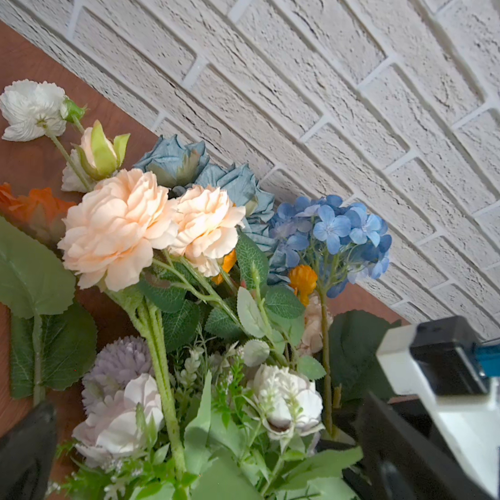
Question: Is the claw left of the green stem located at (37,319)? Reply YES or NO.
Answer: NO

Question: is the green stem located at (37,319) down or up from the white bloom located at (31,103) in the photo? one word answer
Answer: down

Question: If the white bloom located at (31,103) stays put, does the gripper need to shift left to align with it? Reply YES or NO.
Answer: YES

